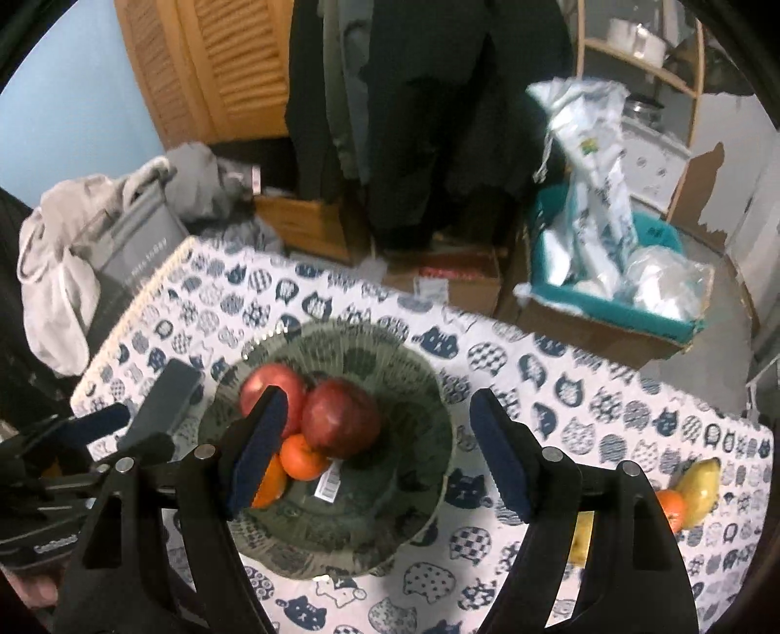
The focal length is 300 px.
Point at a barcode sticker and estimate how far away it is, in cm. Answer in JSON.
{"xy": [434, 289], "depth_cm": 64.9}
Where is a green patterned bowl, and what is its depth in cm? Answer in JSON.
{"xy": [391, 491], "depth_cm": 23.4}
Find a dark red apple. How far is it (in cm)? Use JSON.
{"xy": [342, 421], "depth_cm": 22.1}
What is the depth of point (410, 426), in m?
0.267
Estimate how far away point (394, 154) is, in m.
0.409
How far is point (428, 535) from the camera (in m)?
0.197
